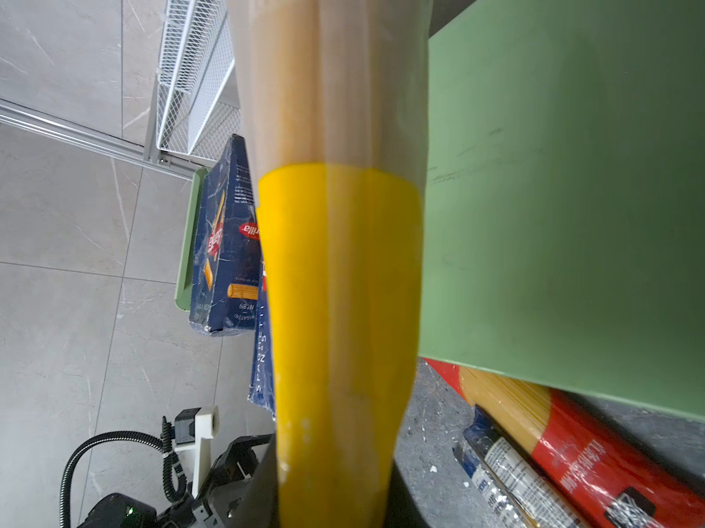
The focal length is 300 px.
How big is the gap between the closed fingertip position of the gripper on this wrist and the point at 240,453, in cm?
41.8

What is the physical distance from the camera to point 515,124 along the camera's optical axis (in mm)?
151

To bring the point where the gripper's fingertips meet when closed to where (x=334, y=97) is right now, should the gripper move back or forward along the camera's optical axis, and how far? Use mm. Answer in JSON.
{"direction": "back", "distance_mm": 42}

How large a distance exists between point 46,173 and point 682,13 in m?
0.928

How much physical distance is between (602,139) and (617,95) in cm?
1.6

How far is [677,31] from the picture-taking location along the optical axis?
0.114 meters

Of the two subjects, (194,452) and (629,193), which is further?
(194,452)

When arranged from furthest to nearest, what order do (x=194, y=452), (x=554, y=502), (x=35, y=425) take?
1. (x=35, y=425)
2. (x=194, y=452)
3. (x=554, y=502)

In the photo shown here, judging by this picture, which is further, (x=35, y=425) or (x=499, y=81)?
(x=35, y=425)

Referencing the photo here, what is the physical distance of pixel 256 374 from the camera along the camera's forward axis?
0.254 m

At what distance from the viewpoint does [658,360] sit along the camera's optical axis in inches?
4.09

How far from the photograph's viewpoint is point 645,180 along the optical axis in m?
0.113

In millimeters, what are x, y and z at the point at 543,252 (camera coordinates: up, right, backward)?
(5, 81, -133)

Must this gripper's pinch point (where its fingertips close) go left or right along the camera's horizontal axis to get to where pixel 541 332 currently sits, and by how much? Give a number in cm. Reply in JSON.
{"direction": "right", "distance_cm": 8.6}

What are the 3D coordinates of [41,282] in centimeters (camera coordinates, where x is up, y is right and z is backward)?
(-3.7, -66.0, -57.9)

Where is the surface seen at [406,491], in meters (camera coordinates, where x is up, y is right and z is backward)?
(-0.051, 0.013, -0.072)

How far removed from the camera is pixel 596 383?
0.114 metres

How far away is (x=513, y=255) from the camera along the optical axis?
0.143 metres

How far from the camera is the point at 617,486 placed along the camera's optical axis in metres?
0.289

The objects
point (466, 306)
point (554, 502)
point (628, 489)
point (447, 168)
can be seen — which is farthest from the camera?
point (554, 502)

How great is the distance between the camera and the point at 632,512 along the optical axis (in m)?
0.279

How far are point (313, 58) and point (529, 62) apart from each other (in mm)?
146

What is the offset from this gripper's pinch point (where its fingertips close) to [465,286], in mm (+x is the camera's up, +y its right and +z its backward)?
(40, 66, -65)

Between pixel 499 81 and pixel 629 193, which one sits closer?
pixel 629 193

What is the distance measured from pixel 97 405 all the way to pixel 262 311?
0.665 meters

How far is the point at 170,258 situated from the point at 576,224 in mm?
833

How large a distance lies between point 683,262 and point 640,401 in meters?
0.045
